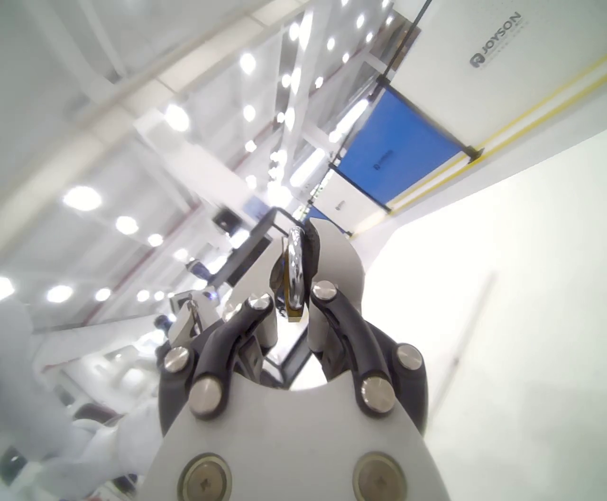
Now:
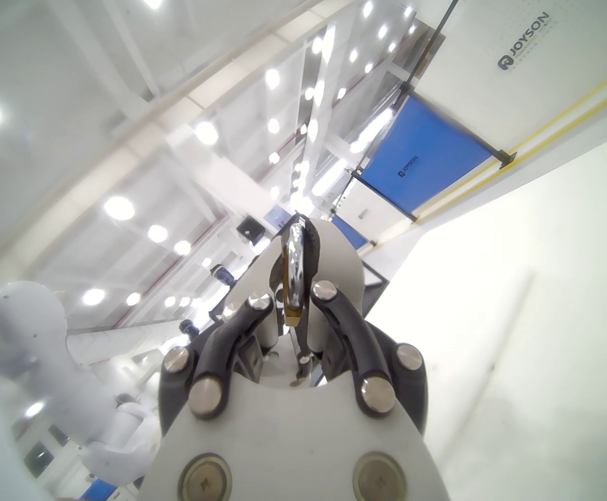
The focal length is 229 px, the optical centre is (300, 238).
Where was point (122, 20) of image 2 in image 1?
out of view
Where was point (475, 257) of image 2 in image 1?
[443, 255]
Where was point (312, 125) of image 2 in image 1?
[289, 113]
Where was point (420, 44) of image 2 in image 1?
[397, 36]
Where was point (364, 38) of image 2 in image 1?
[342, 26]
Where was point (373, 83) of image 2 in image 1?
[351, 73]
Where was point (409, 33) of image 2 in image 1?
[387, 24]
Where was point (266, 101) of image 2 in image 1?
[241, 86]
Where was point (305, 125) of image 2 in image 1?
[282, 113]
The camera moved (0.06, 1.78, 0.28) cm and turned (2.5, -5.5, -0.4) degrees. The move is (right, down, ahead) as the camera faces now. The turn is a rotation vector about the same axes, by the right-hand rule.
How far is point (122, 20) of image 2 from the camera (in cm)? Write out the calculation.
Same point in image 1: out of view, so can't triangulate
Estimated depth: about 229.2 cm
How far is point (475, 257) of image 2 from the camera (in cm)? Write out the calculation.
Same point in image 1: (443, 255)
Lens distortion: too large to triangulate
Estimated depth: about 38.6 cm
